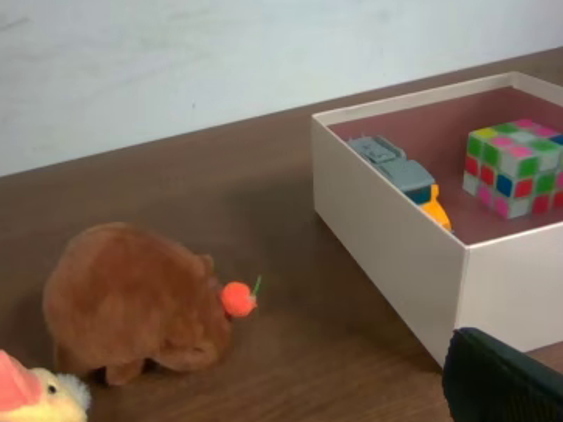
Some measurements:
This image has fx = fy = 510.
- the brown plush L/R of the fingertips: left
- fingers to the brown plush forward along the gripper's axis (m): 0.16
- the cube sideways distance from gripper (m; count right as positive): 0.23
